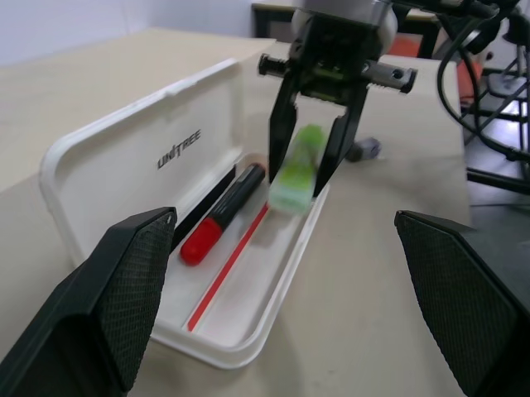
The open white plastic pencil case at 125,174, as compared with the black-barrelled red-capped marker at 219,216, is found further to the left in the image.
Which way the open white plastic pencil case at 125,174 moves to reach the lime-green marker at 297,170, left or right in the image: right.
